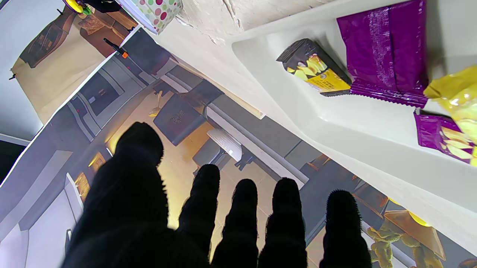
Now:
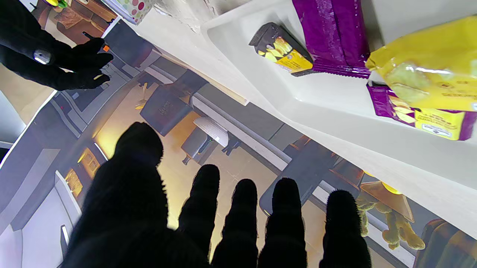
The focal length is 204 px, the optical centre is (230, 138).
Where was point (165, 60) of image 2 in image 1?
[181, 69]
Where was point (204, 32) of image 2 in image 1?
[228, 44]
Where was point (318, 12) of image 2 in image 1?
[369, 30]
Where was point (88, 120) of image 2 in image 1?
[102, 124]
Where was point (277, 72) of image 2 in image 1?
[303, 90]
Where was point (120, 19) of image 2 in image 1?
[141, 27]
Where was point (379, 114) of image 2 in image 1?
[423, 144]
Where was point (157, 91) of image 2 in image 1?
[172, 99]
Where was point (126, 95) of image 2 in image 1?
[141, 102]
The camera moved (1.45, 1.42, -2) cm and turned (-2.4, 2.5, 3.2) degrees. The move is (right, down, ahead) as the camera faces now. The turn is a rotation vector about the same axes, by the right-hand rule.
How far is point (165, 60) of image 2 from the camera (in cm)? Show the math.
Same point in image 1: (181, 69)
Lens distortion: small
Without the rotation = (181, 69) rotated by (2.4, -2.5, -3.2) degrees = (167, 62)
Disparity in x = 167 - 165 = 2 px, too small to triangulate
Estimated depth: about 81.2 cm
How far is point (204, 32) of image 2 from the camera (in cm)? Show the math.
Same point in image 1: (228, 44)
Lens distortion: small
Without the rotation = (228, 44) rotated by (2.4, -2.5, -3.2) degrees = (213, 34)
Disparity in x = 213 - 204 = 9 px, too small to triangulate
Estimated depth: about 27.0 cm
